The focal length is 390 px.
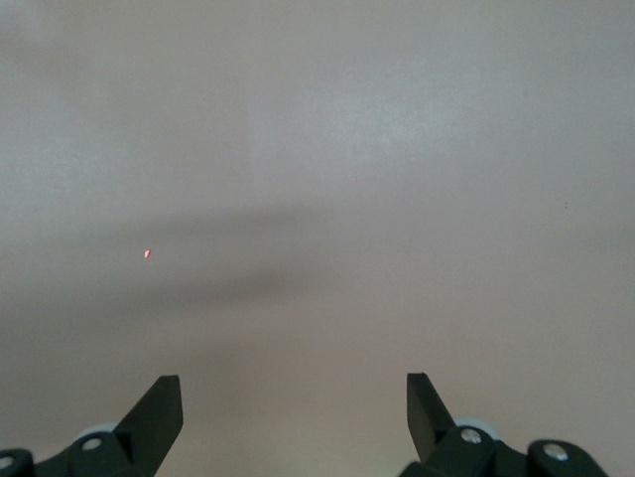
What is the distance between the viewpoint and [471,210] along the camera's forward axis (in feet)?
1.93

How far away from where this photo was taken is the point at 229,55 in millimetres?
545

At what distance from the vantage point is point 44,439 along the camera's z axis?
2.200ft

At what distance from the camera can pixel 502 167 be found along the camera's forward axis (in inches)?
22.59

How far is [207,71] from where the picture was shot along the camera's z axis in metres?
0.55

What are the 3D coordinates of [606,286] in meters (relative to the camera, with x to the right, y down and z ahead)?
(0.459, 0.075, 0.609)

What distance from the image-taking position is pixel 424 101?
1.825 feet

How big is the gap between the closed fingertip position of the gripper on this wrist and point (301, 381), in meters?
0.52

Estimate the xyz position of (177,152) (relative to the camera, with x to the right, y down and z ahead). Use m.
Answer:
(-0.214, -0.131, 0.573)

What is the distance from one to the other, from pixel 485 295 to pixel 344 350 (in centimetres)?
24.4

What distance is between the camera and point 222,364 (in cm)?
64.1

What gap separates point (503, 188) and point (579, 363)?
0.33 meters

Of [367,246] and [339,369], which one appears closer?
[367,246]

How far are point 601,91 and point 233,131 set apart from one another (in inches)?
21.21

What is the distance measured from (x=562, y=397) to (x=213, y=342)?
0.60m

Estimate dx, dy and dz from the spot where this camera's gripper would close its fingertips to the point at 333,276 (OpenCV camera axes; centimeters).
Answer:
(3.3, -0.2, 44.6)

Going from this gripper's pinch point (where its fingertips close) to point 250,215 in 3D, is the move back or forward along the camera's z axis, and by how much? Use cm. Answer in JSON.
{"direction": "forward", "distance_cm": 42.7}

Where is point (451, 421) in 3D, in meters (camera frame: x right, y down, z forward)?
(0.040, 0.055, 0.116)

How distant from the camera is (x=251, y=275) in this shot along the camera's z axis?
0.61 metres

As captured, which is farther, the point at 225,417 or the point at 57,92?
the point at 225,417

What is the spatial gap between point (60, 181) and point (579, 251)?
814mm

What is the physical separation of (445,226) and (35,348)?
0.70 metres

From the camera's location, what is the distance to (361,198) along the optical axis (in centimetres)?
58.5

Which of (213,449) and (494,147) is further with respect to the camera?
(213,449)

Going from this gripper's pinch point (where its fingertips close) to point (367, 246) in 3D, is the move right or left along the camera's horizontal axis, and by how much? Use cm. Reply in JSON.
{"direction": "right", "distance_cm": 8.5}
